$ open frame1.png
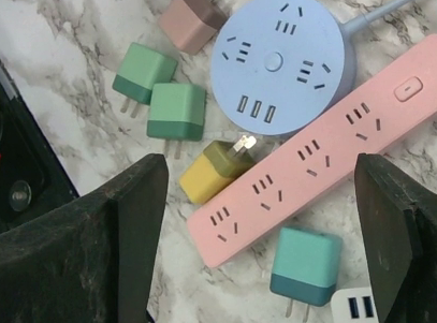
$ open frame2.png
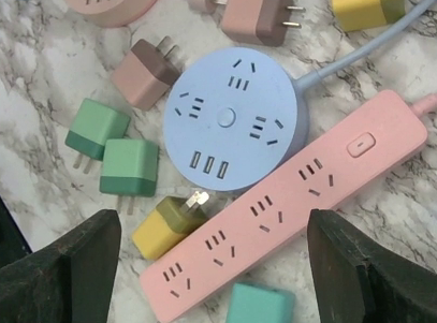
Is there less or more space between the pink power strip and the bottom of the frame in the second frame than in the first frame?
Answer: less
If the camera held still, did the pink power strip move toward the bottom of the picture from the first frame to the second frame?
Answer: yes
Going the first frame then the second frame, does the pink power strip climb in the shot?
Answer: no
